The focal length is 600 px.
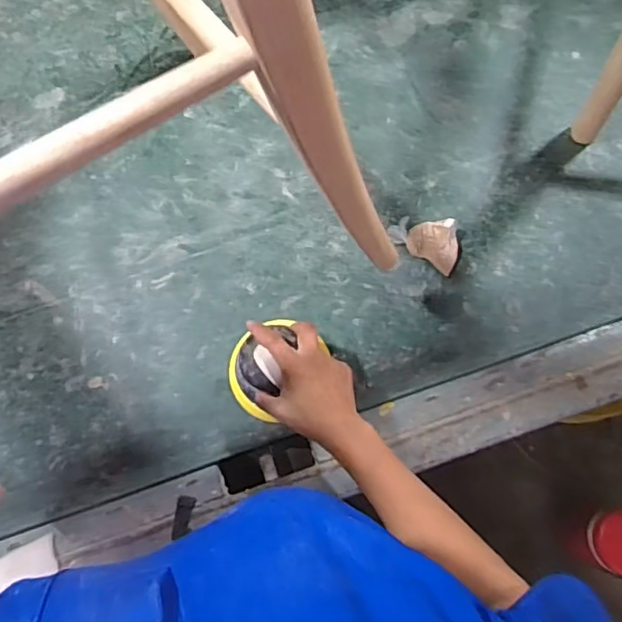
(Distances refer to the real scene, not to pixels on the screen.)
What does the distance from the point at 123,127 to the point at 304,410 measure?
0.34 meters

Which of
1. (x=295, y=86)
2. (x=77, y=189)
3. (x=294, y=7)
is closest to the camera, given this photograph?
(x=294, y=7)

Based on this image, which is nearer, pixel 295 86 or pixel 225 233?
pixel 295 86

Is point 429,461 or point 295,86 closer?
point 295,86

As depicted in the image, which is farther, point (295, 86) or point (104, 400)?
point (104, 400)

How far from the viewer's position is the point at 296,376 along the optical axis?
23.69 inches

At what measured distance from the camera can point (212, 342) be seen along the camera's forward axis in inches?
28.64

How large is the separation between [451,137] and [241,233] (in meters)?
0.30

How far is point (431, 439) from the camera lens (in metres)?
0.69

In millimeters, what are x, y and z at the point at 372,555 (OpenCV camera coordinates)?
(32, 126, 309)

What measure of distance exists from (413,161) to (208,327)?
13.21 inches

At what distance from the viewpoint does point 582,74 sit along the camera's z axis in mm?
792

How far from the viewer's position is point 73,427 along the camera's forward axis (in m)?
0.70

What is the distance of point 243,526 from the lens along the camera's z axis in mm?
332

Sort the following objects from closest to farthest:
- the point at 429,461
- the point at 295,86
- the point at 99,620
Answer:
the point at 99,620, the point at 295,86, the point at 429,461

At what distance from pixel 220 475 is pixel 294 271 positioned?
259 mm

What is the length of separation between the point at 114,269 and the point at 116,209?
0.267 ft

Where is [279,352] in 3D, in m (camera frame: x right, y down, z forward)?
(-0.032, 0.042, 0.606)

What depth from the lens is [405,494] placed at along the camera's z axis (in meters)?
0.53

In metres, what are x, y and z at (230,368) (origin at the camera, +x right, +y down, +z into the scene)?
(-0.095, 0.068, 0.705)

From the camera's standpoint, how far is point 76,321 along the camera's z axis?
28.69 inches

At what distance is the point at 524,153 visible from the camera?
775 mm

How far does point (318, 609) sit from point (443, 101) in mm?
687
